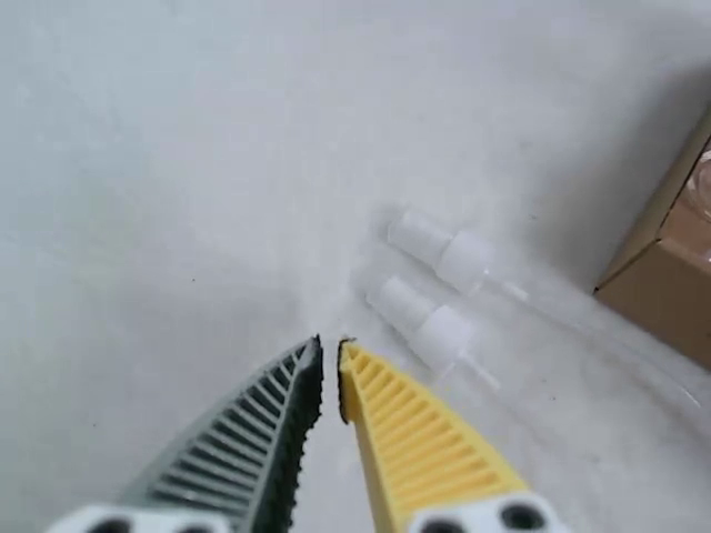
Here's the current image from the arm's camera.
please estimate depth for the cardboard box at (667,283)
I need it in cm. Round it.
Looks like 15 centimetres.
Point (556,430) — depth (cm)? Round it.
Roughly 17 centimetres from the viewpoint.
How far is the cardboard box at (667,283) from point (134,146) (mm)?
That's roughly 202 millimetres.
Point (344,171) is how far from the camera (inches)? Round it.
8 inches from the camera.
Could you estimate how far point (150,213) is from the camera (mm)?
Estimated at 201 millimetres.
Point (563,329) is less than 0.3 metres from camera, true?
Yes
